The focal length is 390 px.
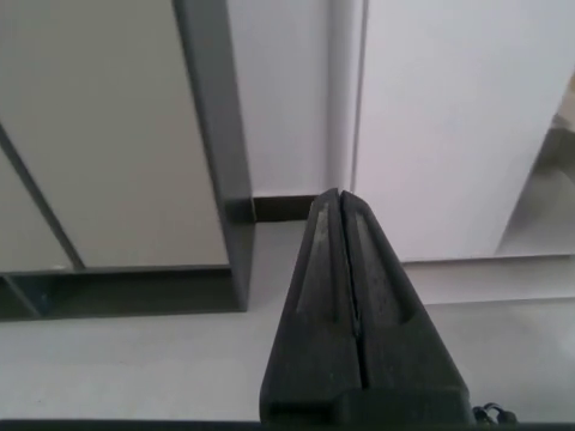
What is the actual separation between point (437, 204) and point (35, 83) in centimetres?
52.2

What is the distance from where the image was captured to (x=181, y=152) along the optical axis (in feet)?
1.657

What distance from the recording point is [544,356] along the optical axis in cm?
62.3

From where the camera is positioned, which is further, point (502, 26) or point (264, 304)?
point (264, 304)

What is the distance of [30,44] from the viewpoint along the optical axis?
0.421 metres

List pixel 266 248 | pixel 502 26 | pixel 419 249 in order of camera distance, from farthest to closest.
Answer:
pixel 266 248 > pixel 419 249 > pixel 502 26

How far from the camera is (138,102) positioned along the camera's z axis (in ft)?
1.512

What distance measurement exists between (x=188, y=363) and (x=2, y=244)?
33.3cm

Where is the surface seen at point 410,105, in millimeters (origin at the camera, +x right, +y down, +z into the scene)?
(146, -130, 458)

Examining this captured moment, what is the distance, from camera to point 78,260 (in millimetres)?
624

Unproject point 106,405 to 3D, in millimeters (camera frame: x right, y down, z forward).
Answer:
(-278, 292, 607)

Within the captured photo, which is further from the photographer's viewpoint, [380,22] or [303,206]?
[303,206]

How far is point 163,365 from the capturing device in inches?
25.70

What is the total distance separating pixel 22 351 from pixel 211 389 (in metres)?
0.347

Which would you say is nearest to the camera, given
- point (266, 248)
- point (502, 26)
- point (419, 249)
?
point (502, 26)

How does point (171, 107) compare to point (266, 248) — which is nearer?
point (171, 107)

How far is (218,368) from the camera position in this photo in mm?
642

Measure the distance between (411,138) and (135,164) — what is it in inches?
13.90

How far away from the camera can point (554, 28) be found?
1.298ft

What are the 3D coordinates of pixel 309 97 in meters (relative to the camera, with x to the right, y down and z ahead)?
(0.041, -0.216, 0.720)

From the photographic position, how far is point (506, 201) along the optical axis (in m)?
0.543

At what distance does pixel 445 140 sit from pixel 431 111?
0.046m

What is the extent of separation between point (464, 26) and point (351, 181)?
0.224 metres
